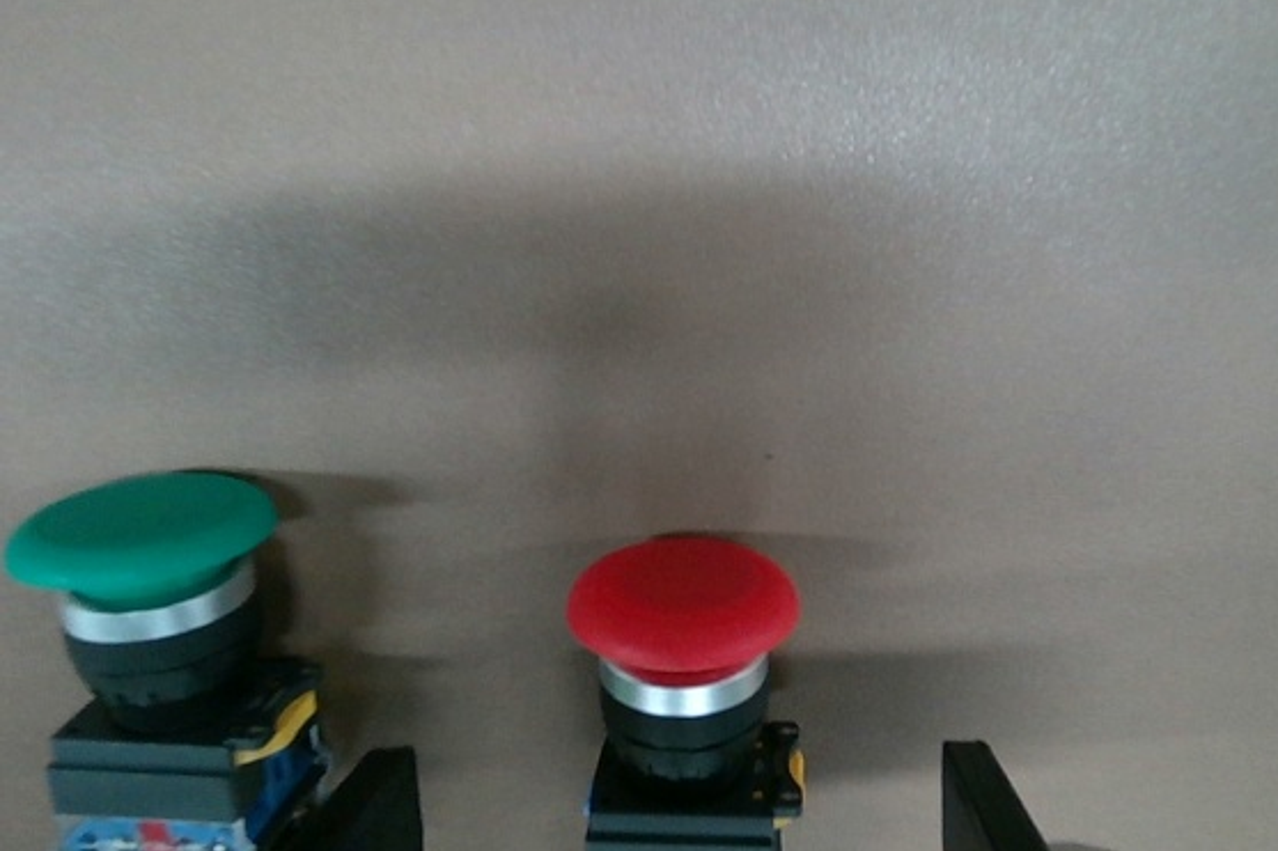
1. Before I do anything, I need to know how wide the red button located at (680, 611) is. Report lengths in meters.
About 0.04 m across.
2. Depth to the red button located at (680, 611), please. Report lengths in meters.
Roughly 0.15 m.
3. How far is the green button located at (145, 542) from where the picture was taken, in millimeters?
About 148 mm from the camera.
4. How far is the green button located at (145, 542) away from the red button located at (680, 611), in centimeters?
Approximately 9 cm.
